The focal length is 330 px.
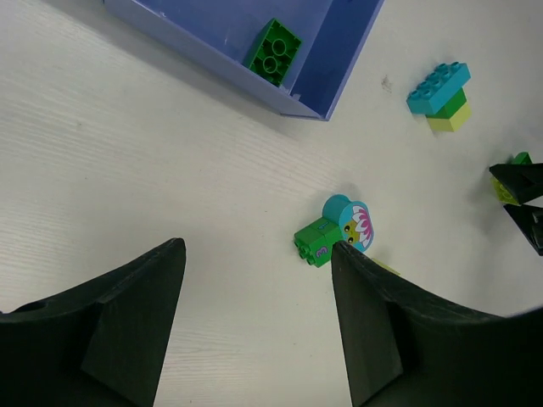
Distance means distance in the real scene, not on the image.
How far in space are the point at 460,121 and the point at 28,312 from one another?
42.2cm

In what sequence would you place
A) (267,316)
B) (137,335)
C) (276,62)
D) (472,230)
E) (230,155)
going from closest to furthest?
(137,335) < (276,62) < (230,155) < (267,316) < (472,230)

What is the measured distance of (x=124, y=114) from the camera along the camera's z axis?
26.0 centimetres

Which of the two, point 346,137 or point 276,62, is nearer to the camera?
point 276,62

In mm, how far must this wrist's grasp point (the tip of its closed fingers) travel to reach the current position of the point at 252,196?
177

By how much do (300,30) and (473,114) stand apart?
0.882 ft

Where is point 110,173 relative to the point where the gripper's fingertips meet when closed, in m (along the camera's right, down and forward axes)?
(-0.122, -0.045, 0.117)

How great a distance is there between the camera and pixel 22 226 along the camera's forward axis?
251mm

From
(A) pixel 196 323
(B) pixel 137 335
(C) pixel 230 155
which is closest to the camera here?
(B) pixel 137 335

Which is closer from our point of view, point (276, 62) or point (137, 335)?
point (137, 335)

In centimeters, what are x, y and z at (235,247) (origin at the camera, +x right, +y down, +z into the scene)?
(-3.3, 3.8, 33.1)

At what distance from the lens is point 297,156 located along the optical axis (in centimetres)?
33.3

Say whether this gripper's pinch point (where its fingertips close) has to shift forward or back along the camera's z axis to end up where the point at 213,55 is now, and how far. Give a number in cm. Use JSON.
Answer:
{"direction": "forward", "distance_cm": 7.1}

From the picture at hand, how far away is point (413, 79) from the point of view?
0.367 metres

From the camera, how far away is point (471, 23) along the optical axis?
1.248 feet

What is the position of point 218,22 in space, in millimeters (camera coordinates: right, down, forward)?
(-40, -151, 266)

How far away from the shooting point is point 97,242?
0.905ft

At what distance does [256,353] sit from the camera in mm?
379

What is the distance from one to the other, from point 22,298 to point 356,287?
28.0cm

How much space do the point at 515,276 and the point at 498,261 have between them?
0.238ft

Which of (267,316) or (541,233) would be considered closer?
(267,316)

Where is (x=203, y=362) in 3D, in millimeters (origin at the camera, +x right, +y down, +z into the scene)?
(-69, 164, 352)

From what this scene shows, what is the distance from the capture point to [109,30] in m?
0.241

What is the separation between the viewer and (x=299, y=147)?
0.331 m

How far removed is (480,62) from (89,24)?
1.400 feet

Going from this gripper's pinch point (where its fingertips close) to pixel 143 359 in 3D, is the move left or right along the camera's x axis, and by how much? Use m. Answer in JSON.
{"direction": "left", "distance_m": 0.033}

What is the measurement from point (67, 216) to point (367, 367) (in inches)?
10.07
